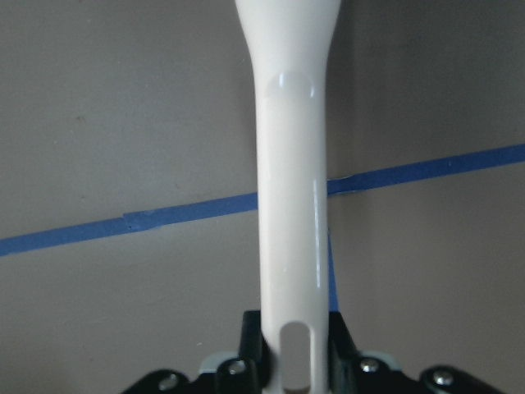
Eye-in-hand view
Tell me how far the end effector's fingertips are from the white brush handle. From the fingertips, the distance to the white brush handle comes to 118 mm.
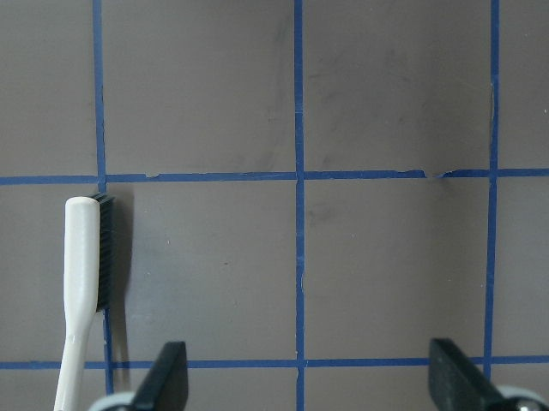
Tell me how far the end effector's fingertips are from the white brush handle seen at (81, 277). From the fingertips, the distance to the white brush handle seen at (81, 277) comes to 367 mm.
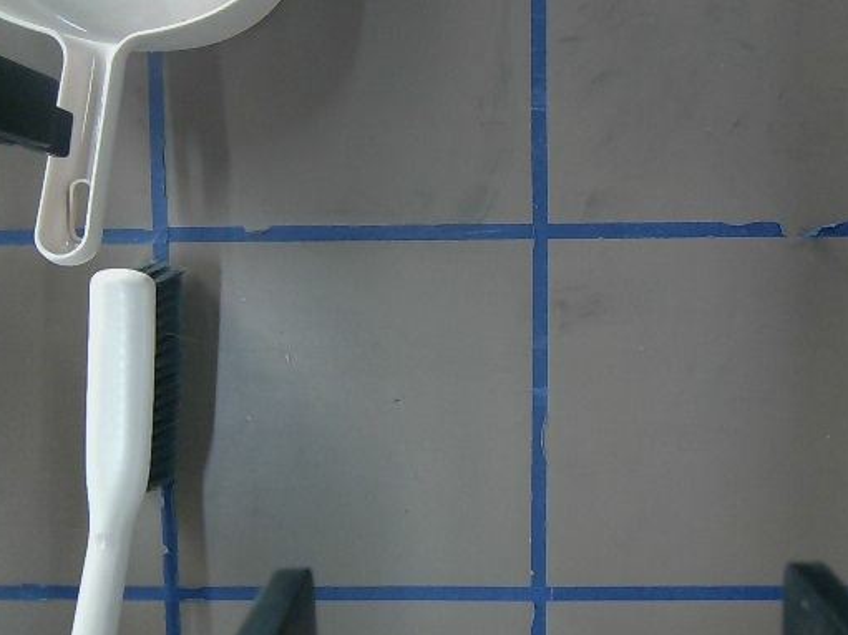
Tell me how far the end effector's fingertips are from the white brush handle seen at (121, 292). From the fingertips, the distance to the white brush handle seen at (121, 292) comes to 365 mm.
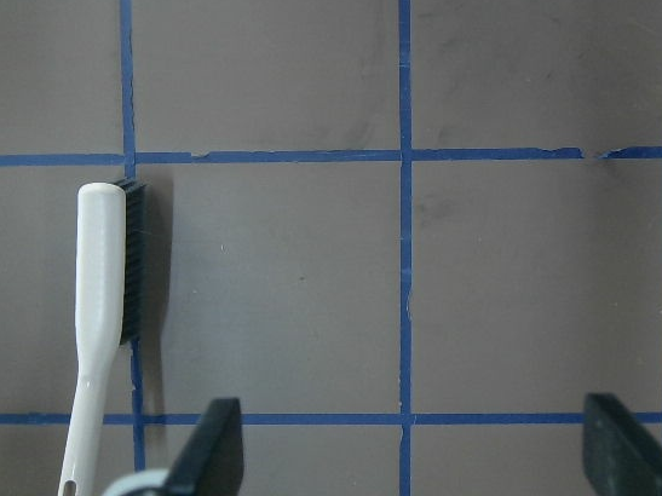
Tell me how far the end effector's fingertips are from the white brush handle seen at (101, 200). From the fingertips, the distance to the white brush handle comes to 365 mm.
